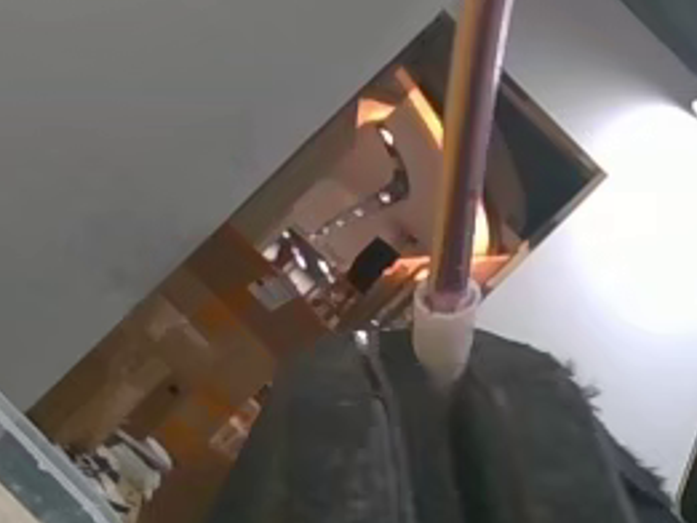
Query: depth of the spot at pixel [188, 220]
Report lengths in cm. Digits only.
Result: 102.8
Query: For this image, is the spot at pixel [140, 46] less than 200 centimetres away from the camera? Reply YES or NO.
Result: YES
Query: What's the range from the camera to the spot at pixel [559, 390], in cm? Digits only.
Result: 7.6
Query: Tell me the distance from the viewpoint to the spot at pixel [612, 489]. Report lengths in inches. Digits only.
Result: 2.7
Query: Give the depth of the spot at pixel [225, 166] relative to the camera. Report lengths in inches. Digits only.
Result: 40.1
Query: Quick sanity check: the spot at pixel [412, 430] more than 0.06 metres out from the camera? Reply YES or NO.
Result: YES
